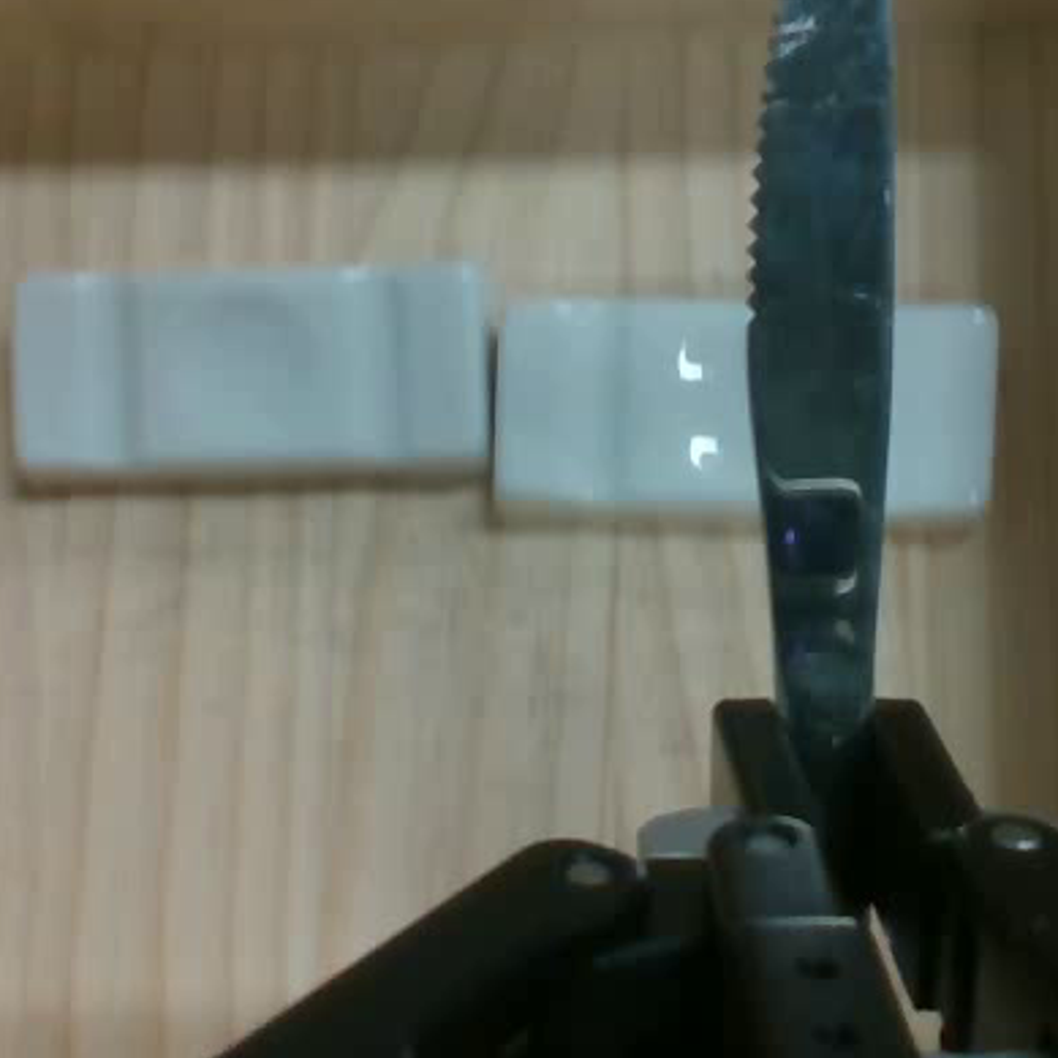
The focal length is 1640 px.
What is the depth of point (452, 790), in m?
0.363
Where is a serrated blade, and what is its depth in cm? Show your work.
Pixel: (825, 175)
Endpoints: (755, 306), (891, 311)
Size in pixels = sqrt((891 - 755)**2 + (311 - 306)**2) = 136 px
True size ~ 1.4 cm
Distance from the camera = focal length * true size / size in pixels = 1640 * 1.4 / 136 = 16.9 cm
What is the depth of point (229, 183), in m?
0.395
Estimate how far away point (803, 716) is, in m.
0.173
